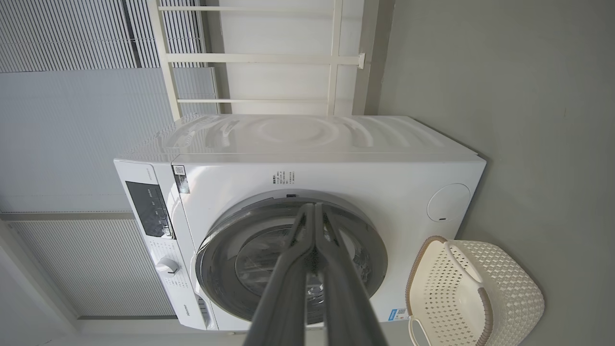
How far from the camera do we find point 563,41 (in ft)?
0.953

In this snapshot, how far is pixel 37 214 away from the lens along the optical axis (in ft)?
4.022
